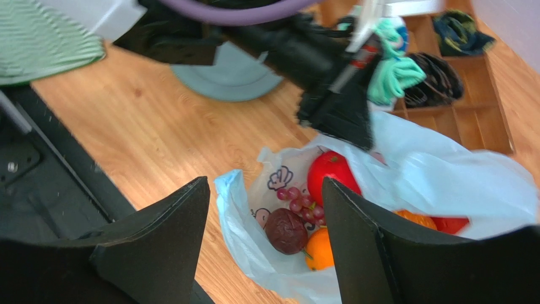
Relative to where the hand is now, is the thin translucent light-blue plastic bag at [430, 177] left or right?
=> right
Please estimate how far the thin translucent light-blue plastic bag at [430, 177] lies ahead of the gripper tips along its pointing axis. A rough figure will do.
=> approx. 36 mm
